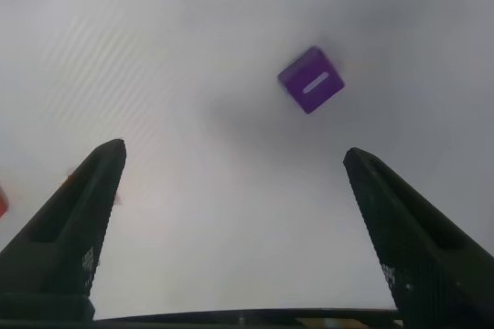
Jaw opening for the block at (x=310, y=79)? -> I'd say 1.2 inches.
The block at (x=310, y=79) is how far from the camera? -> 7.2 inches from the camera.
